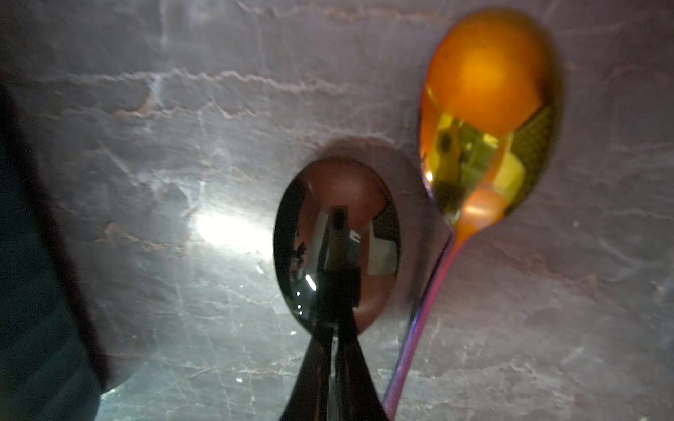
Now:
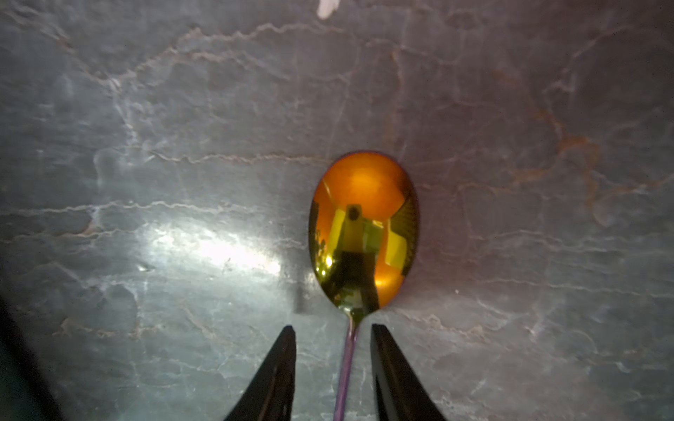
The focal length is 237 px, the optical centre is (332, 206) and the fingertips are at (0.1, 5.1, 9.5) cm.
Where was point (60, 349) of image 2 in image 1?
[102, 261]
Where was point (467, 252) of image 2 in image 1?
[602, 168]
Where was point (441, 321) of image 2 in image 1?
[546, 263]
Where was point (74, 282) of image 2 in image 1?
[123, 177]
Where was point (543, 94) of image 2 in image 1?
out of view
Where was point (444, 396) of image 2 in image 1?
[528, 363]
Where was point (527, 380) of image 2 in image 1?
[636, 352]
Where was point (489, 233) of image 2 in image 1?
[639, 142]
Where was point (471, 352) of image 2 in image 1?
[575, 309]
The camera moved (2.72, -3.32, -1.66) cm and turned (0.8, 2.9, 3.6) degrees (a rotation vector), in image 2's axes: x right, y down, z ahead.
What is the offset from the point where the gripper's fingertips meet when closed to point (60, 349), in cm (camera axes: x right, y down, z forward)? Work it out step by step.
In image 1: (102, 261)
Lens distortion: small, but non-square pixels can throw off triangulation
Estimated depth ≈ 10.9 cm
Right of the camera ≈ -12.5 cm
Down from the camera ≈ 6.2 cm
From the fingertips = (right, down, depth) - fingertips = (-12.5, 6.2, 10.9) - (0.1, 5.1, 9.5) = (-12.6, 1.1, 1.4) cm
Is that point where the fingertips would close? no
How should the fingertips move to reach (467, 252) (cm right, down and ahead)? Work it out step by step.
In image 1: (602, 168)
Lens distortion: small
Corrected for the turn = (602, 168) rotated by (-0.8, -2.9, -3.6) degrees = (573, 158)
Disparity in x = 573 - 467 = 106 px
Pixels from centre = 573 - 332 = 241 px
Depth = (focal length · move right - pixels from centre · move ahead) / disparity = (237 · 2.72 - 241 · (-1.66)) / 106 = (644.64 - (-400.06)) / 106 = 1044.7 / 106 = 9.9 cm
Right of the camera = (x - centre x) · depth / focal length = (467 - 332) · 9.9 / 237 = 5.6 cm
Down from the camera = (y - centre y) · depth / focal length = (252 - 206) · 9.9 / 237 = 1.9 cm
From the fingertips = (right, down, depth) - fingertips = (5.6, 1.9, 9.9) - (0.1, 5.1, 9.5) = (5.5, -3.2, 0.4) cm
Is that point where the fingertips would close? no
